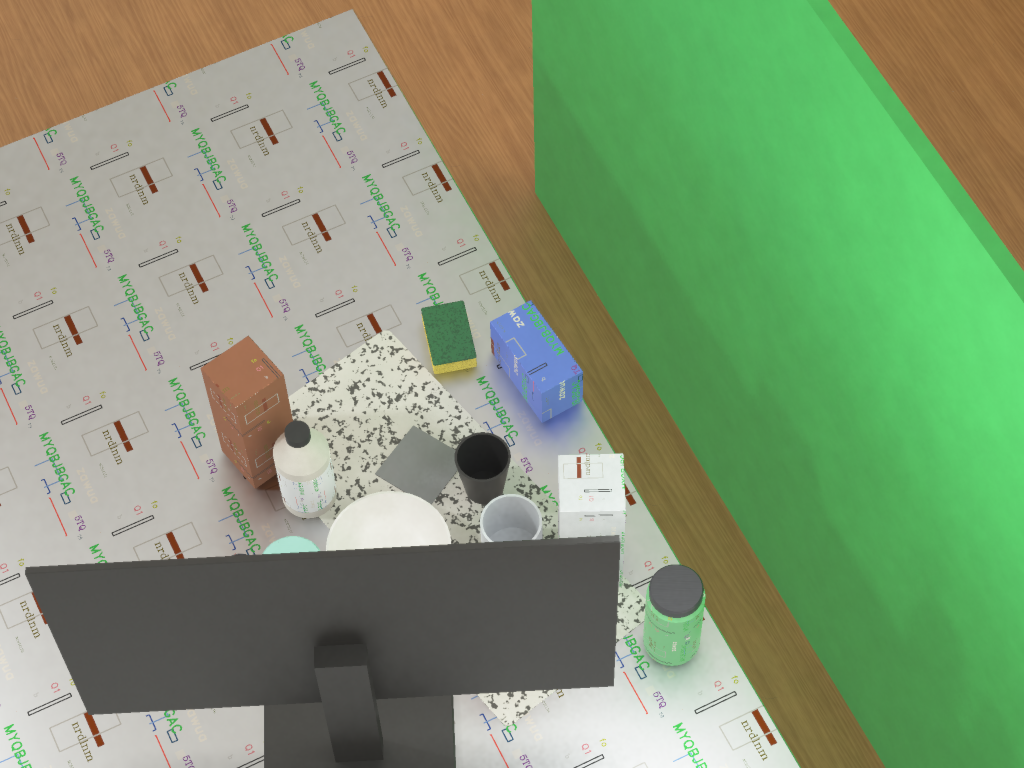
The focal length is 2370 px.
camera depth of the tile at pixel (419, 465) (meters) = 2.92
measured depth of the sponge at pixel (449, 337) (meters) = 2.98
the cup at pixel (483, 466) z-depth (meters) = 2.90
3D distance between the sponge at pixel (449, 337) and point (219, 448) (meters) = 0.32
